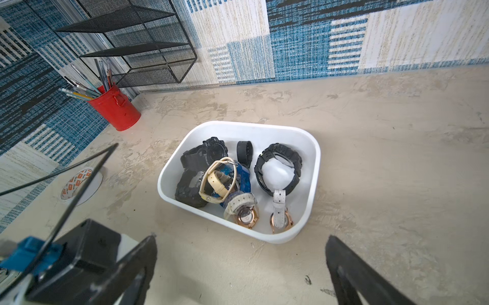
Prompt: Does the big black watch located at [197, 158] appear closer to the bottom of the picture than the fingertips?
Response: No

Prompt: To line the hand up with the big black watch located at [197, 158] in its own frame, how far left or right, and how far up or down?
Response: 73 mm to the left, 47 mm down

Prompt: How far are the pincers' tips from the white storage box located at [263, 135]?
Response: Approximately 233 mm

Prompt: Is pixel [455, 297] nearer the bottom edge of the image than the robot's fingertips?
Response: Yes

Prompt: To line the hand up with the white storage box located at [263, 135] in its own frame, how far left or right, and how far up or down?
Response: 38 mm to the right, 27 mm down

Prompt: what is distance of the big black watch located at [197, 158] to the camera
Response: Approximately 280 mm

